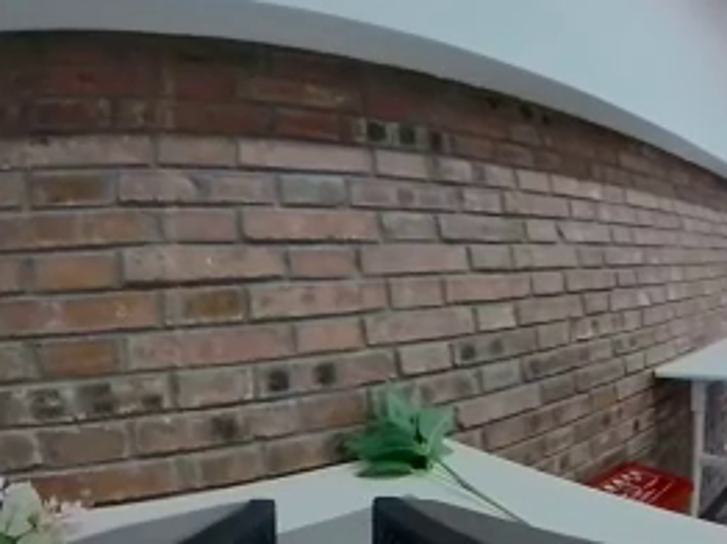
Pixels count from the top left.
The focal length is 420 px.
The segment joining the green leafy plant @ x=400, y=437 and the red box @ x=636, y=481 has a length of 72.1 cm.
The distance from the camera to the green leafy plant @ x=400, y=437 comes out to 57.5 cm.
